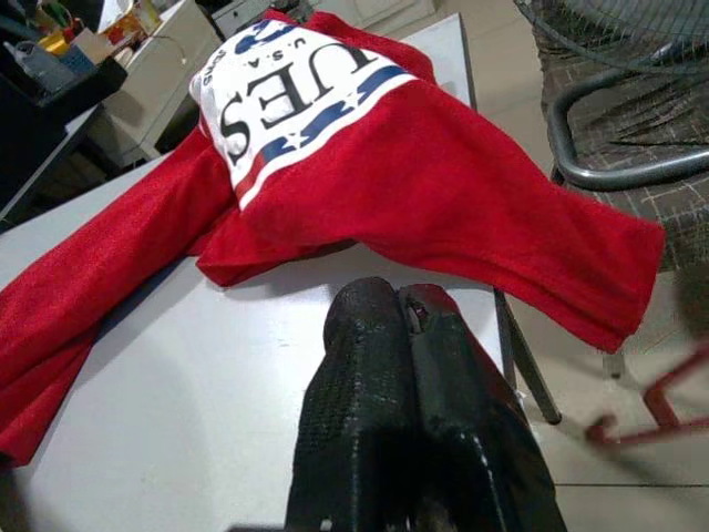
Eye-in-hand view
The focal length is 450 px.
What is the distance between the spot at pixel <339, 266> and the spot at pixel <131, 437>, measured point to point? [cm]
14 cm
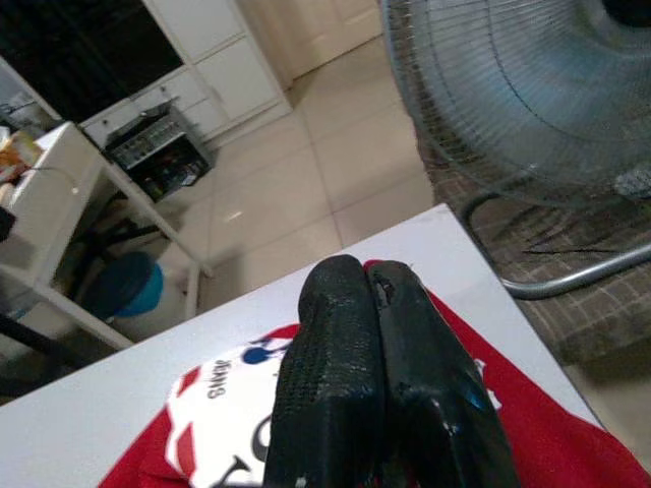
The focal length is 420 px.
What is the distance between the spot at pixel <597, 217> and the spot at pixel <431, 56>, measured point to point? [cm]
40 cm
